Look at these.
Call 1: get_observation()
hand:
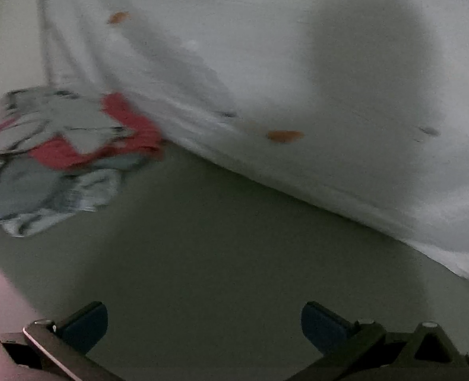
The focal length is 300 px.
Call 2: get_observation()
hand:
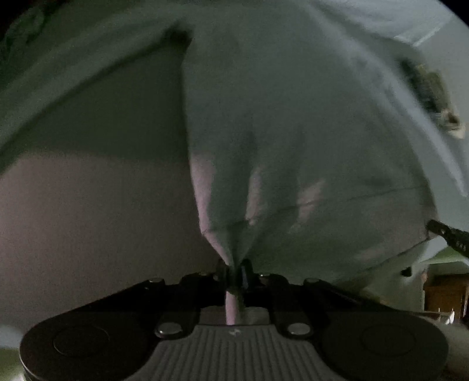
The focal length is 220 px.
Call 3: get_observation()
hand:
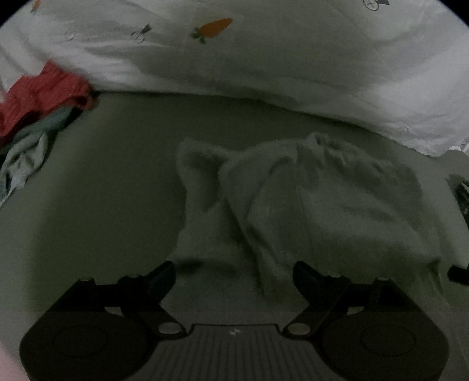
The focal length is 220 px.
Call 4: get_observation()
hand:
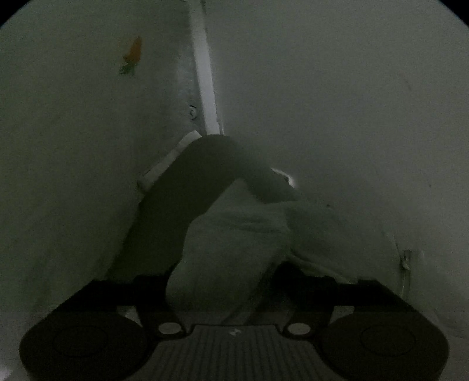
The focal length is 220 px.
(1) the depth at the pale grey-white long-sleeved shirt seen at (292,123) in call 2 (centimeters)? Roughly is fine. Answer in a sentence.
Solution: It's about 17 cm away.
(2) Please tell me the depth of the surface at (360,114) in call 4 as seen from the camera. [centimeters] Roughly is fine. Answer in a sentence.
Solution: It's 16 cm away.
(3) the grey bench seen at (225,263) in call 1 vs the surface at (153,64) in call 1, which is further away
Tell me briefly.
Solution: Probably the surface at (153,64) in call 1.
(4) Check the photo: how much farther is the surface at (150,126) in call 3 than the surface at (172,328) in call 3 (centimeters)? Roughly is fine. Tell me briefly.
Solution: 24 cm farther.
